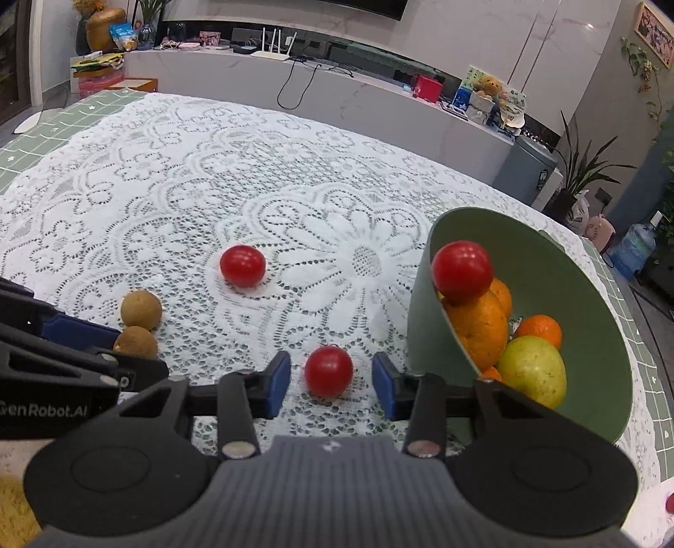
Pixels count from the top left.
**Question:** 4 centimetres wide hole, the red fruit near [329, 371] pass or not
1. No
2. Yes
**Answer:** 2. Yes

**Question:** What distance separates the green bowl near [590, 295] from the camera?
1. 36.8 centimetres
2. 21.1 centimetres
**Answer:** 2. 21.1 centimetres

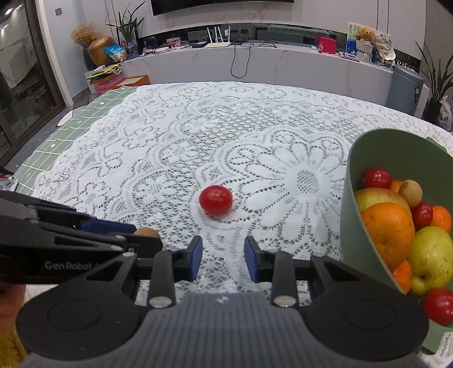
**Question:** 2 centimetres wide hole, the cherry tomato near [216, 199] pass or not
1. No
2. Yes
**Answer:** 1. No

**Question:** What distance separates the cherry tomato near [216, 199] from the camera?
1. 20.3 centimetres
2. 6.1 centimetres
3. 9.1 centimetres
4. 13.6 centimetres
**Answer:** 1. 20.3 centimetres

